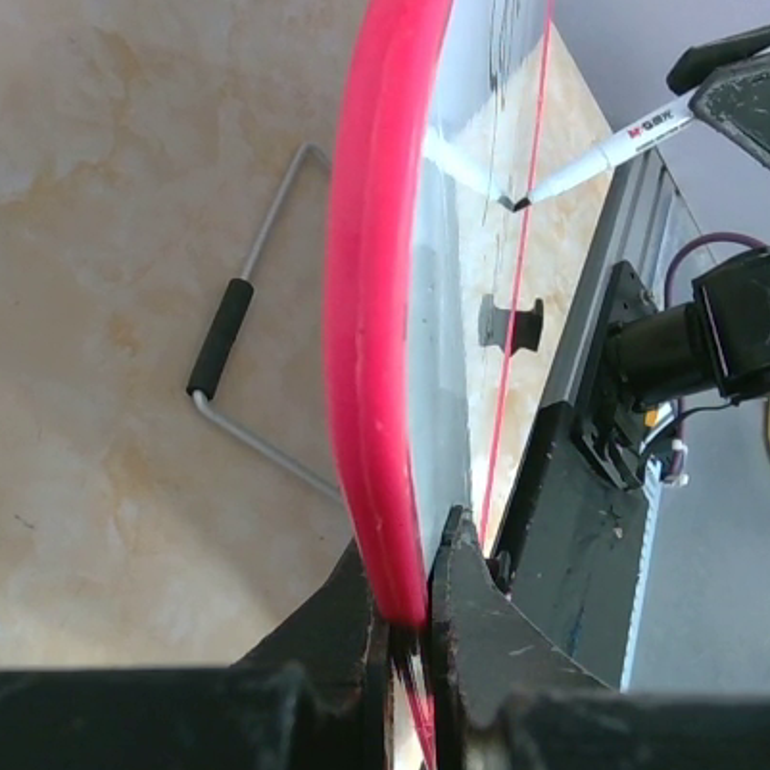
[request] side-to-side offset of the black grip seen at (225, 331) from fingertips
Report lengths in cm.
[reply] Left: 7.2 centimetres
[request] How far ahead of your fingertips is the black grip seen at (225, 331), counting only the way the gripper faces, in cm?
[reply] Approx. 13.6 centimetres
